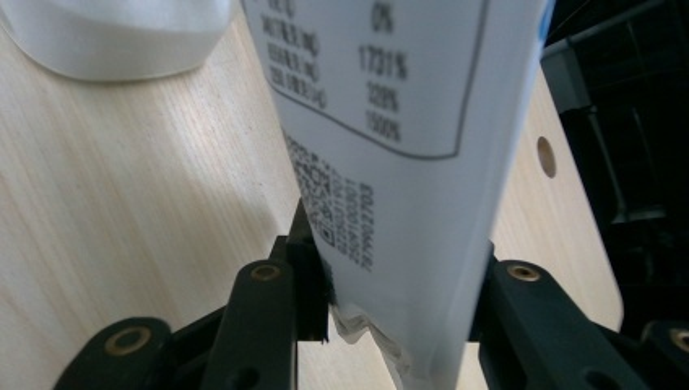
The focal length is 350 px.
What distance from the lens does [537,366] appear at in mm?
52

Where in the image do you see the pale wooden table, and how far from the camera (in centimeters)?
(122, 202), 13.3 centimeters

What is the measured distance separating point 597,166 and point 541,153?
860mm

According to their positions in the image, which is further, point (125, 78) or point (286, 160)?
point (286, 160)

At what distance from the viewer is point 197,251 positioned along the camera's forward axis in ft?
0.481

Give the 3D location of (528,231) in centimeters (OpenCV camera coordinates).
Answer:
(17.8, 3.6, 33.8)

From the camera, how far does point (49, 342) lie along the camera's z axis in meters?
0.113

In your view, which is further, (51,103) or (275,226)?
(275,226)

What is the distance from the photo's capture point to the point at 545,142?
0.408 meters

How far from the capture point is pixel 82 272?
121 millimetres

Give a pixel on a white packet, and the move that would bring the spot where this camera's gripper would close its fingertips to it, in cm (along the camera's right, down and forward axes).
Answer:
(398,122), offset (-0.2, -1.5, -6.9)

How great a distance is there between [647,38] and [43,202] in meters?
1.578

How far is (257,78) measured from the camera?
18.0 centimetres

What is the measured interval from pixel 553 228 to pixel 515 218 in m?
0.084

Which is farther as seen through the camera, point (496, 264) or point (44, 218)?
point (44, 218)

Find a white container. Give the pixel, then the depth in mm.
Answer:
[114, 38], 111 mm

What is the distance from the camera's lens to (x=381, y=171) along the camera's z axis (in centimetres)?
4.9

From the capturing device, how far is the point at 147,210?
0.451 ft

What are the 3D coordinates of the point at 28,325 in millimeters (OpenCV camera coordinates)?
(-99, 41, 111)

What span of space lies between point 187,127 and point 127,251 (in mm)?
57
